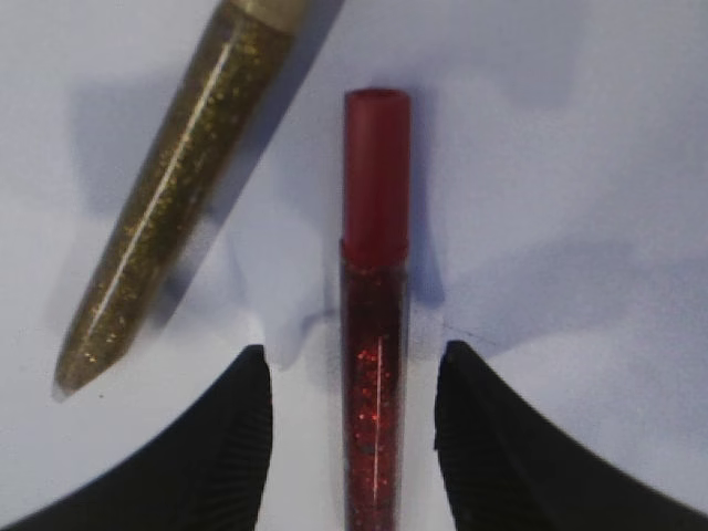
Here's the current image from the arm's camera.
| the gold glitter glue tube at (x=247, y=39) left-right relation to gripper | left |
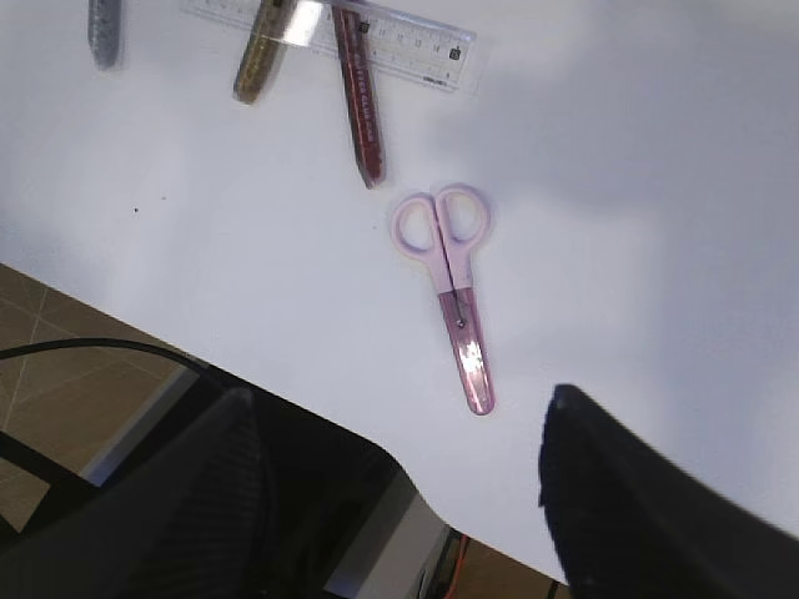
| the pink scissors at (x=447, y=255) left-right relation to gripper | right |
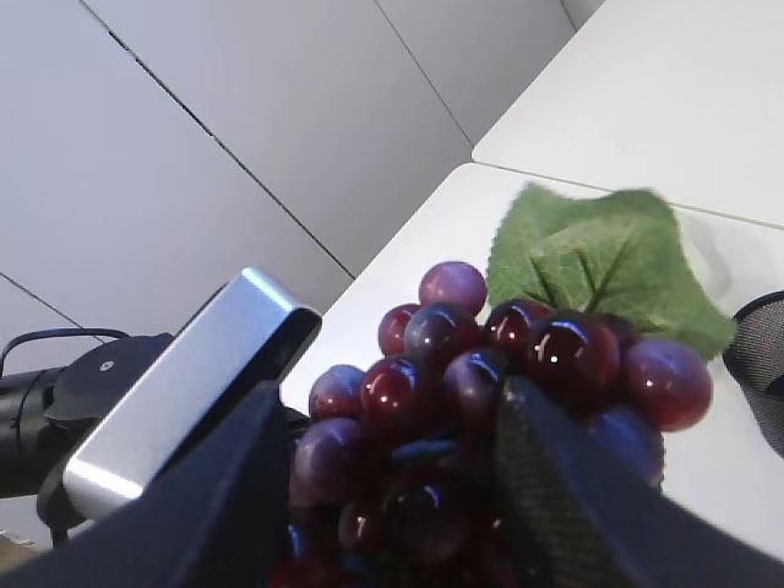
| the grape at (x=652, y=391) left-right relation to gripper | right |
